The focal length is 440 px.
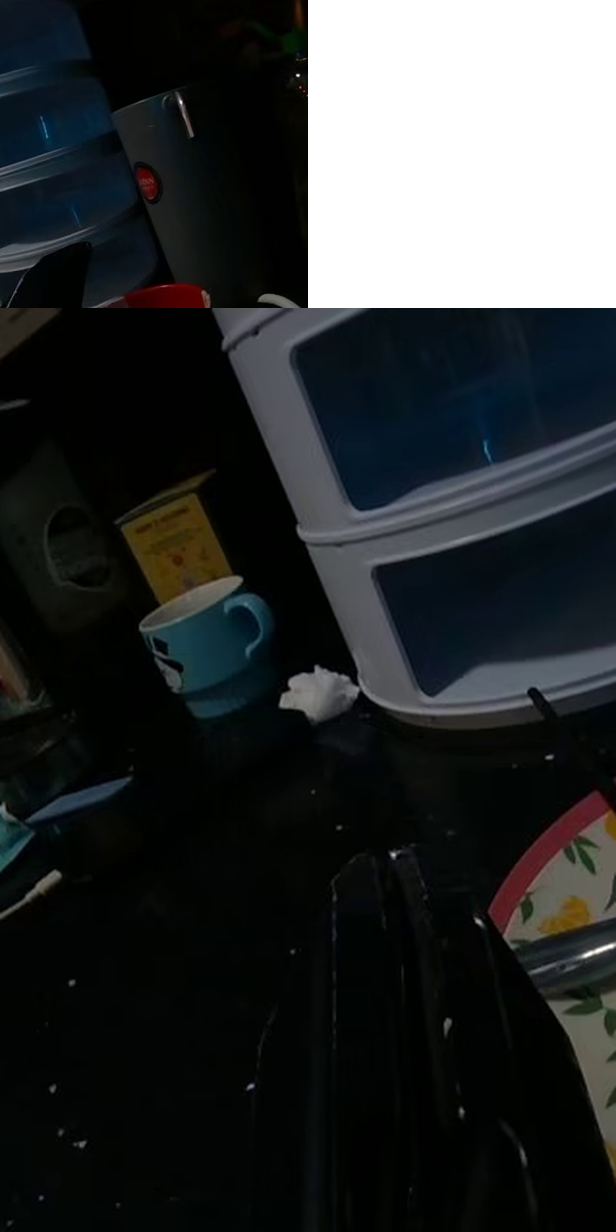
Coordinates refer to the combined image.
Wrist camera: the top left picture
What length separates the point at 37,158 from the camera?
0.534 meters

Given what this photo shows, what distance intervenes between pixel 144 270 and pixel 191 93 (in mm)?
285

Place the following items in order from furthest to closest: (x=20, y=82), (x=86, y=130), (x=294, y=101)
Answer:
(x=86, y=130), (x=20, y=82), (x=294, y=101)

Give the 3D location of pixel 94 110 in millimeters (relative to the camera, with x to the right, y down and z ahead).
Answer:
(-82, -59, 623)

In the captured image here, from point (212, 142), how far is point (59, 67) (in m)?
0.231

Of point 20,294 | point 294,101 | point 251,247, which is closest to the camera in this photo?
point 20,294

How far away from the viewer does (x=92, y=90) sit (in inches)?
24.12

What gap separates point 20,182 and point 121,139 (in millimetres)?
138

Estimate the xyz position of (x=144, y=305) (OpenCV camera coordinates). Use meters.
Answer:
(-0.009, 0.149, 0.424)

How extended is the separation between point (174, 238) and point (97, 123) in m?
0.225

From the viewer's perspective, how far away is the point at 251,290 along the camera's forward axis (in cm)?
46.2

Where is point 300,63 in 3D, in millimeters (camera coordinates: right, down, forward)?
(133, -82, 396)

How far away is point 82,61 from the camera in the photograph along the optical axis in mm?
592

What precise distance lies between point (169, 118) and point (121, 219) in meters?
0.193

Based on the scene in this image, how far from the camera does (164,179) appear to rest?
45.5cm

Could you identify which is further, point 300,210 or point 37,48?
point 37,48

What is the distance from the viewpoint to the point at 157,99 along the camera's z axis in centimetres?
44.0

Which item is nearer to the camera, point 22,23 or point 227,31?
point 227,31

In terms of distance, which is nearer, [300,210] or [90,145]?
[300,210]

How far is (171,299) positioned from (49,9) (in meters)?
0.397

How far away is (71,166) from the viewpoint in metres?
0.548

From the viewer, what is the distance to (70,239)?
54.0cm

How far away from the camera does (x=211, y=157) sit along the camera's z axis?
1.465 ft
